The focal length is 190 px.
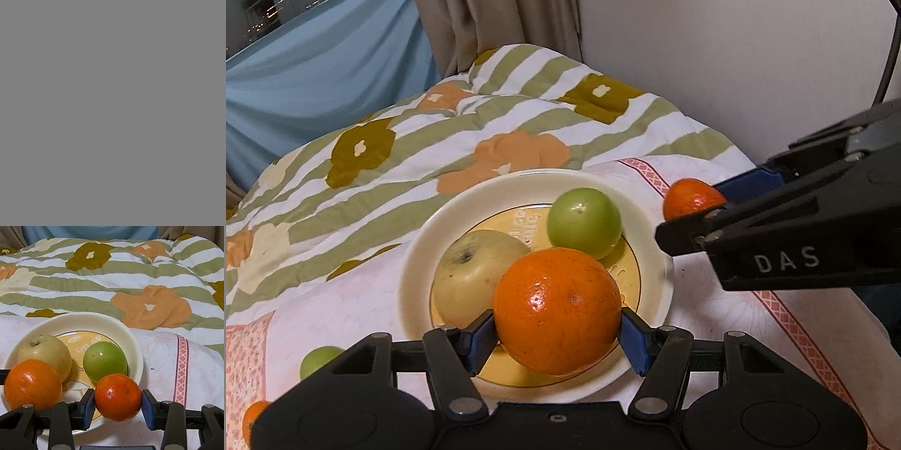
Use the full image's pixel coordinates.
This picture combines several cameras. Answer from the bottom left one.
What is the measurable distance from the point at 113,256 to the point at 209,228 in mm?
656

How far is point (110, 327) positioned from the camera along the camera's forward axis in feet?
0.974

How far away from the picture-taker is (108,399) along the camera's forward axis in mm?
121

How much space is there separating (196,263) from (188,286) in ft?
0.907

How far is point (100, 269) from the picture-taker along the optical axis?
81.0cm

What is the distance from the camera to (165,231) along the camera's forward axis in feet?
3.565

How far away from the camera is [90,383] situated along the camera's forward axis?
9.91 inches

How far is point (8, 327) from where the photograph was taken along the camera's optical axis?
367 millimetres

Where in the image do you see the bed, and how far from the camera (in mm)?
[203, 274], 800 mm

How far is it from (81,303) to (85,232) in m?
0.984

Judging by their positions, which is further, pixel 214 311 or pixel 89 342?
pixel 214 311

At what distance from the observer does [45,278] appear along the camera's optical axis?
0.831 m

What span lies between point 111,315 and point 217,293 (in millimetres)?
432

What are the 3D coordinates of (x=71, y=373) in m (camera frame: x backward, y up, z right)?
(-0.266, -0.049, -0.057)

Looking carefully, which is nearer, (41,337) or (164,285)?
(41,337)

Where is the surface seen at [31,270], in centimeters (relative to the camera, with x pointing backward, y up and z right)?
(-94.0, 37.3, -43.8)

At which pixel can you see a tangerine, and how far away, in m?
[118, 397], 0.121 m

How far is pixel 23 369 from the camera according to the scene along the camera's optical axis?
0.169 meters

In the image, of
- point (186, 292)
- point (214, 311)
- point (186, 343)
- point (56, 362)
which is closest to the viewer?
point (56, 362)
